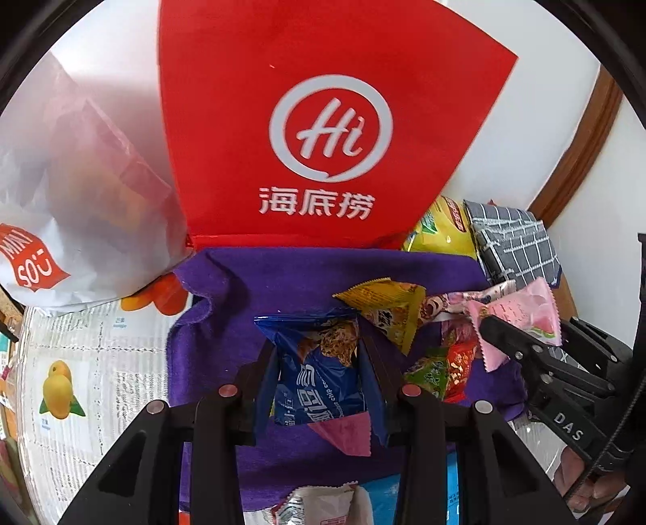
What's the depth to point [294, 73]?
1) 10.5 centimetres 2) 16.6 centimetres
1
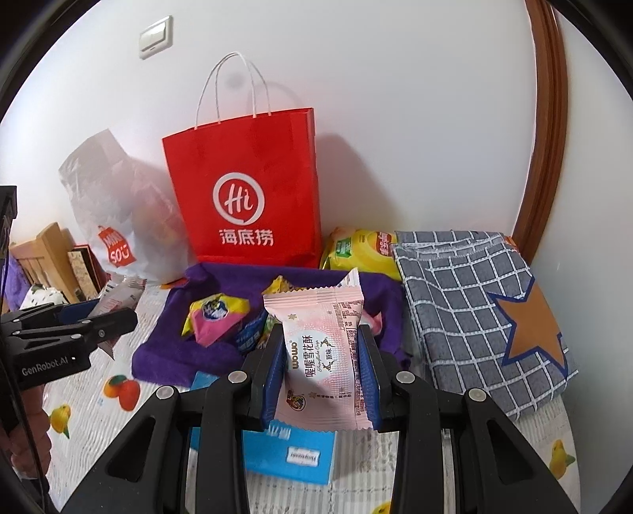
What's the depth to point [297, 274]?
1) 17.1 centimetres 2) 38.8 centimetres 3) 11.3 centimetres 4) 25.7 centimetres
2
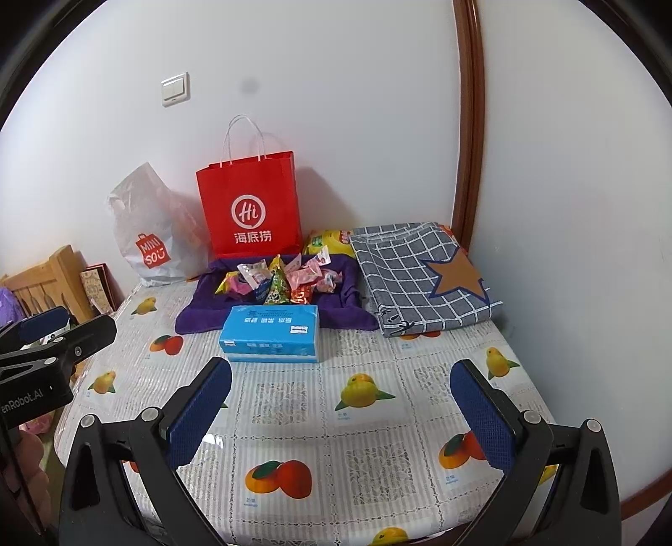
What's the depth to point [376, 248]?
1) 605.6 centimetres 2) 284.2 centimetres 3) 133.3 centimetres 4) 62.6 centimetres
4
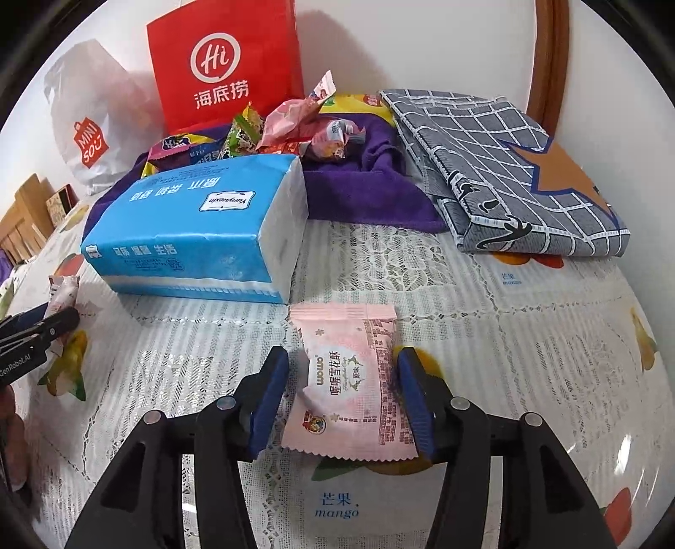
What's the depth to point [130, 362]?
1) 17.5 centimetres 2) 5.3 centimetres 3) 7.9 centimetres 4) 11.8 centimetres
4
